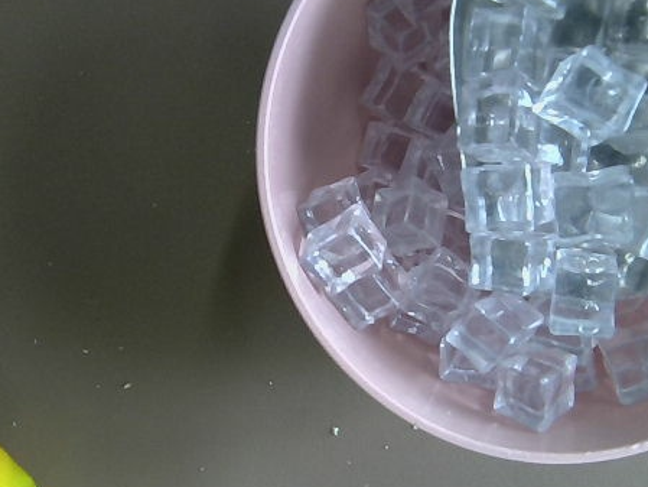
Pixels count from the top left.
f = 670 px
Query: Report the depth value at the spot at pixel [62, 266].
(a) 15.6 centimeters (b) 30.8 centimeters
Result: b
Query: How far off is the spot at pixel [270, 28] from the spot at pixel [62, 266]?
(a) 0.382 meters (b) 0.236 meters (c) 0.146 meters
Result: c
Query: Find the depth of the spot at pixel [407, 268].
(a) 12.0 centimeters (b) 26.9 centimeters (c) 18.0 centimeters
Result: b
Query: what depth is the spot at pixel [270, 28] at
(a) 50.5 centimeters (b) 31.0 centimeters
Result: b
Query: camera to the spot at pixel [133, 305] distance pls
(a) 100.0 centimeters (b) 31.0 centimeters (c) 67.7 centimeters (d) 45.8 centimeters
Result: b
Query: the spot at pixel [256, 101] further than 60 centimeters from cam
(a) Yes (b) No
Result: b
